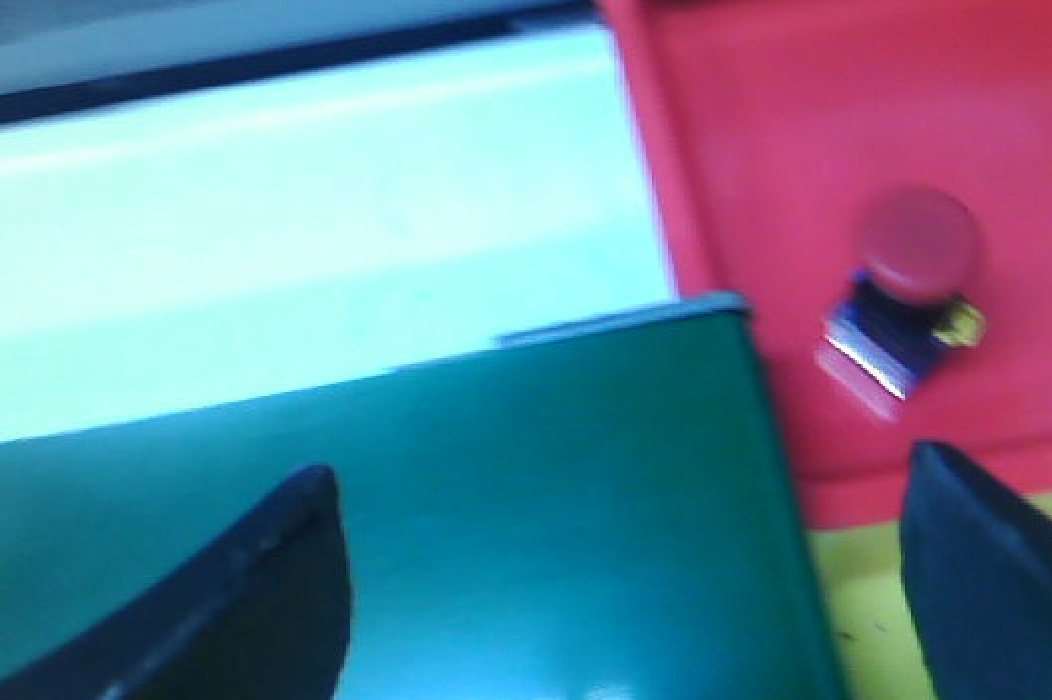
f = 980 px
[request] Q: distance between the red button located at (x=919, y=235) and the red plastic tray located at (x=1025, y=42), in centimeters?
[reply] 17.2 cm
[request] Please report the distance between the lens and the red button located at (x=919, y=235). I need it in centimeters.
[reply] 29.6 cm
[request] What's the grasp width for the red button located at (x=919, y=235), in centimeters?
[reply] 3.5 cm
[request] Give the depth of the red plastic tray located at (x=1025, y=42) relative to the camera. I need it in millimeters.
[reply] 420 mm
